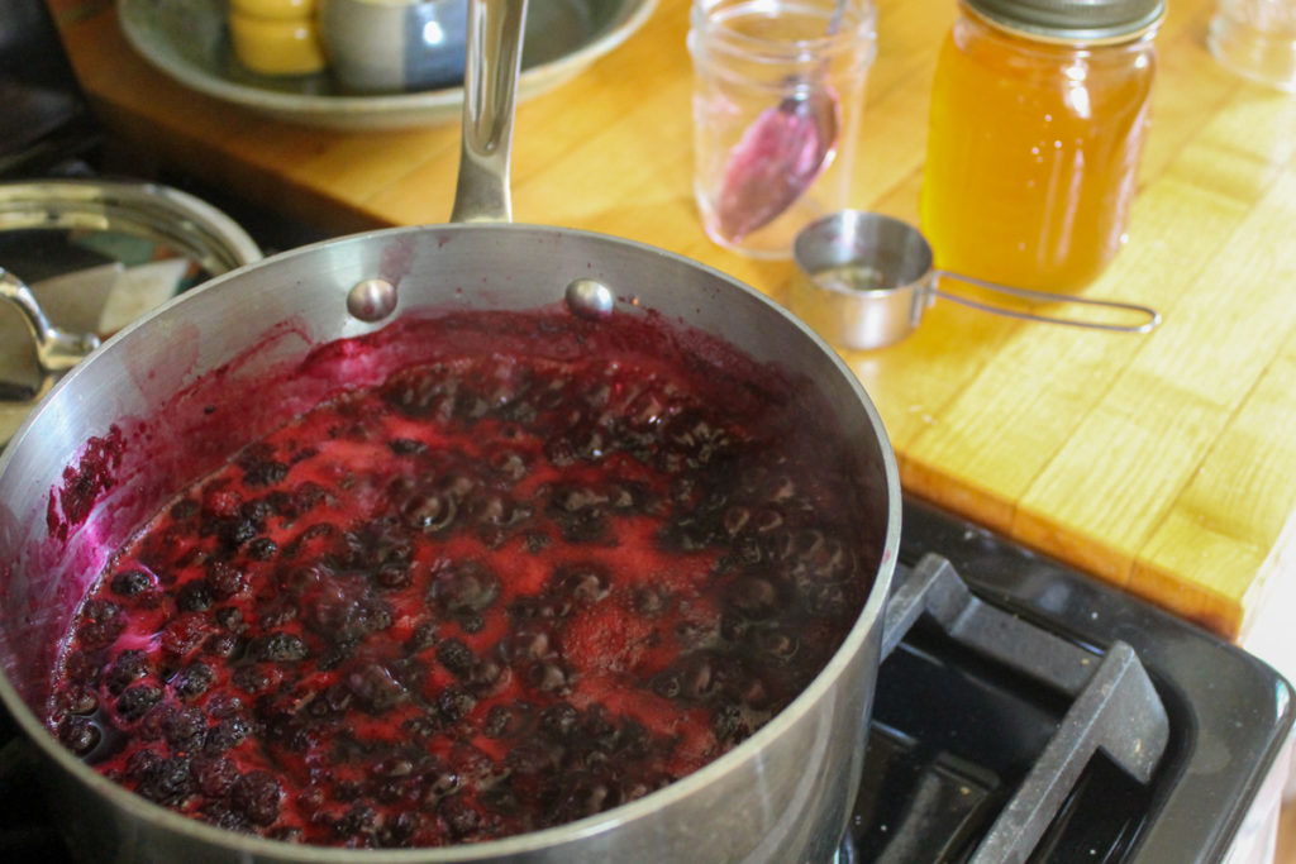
Estimate the distance that separates the point at column 901, row 191 and the measuring cup handle seen at column 1051, row 299. Give it in centimeters.
Answer: 11.4 cm
Estimate the distance that separates the point at column 754, row 86 and the metal measuring cup seen at column 899, row 282. Give it in centimeters.
Answer: 9.5 cm
Estimate the distance that separates the point at column 53, row 240 and the point at column 524, row 635. Give it in centimeters.
Answer: 27.9 cm
How far into the scene is the measuring cup handle seen at column 1051, row 299, counting from the camera? Give it in centimeters.
Answer: 66.0 cm
